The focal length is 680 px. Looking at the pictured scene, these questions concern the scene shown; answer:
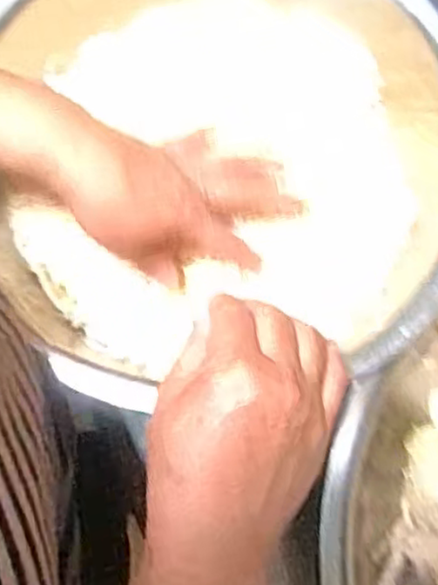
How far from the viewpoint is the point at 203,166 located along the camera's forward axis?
1.413 feet

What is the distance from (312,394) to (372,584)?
7.19 inches

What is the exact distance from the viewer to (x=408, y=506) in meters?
0.467

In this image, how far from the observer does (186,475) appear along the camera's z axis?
1.012 feet

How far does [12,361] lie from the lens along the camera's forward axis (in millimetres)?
318

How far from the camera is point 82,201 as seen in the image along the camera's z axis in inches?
14.99

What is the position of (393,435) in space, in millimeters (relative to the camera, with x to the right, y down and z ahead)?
(116, 92, 477)

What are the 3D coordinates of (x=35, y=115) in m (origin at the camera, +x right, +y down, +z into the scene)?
(-0.102, -0.098, 0.370)

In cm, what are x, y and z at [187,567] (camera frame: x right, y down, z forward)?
(-1.3, 10.9, 30.5)

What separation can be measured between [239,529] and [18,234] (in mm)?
253

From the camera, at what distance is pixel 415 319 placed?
15.07 inches

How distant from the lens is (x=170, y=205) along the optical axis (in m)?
0.391

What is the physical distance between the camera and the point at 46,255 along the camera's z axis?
1.529 feet

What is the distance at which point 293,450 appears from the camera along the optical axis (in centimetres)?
31.9

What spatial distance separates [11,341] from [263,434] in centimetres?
12.3

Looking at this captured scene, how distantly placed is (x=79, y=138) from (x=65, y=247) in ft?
0.353
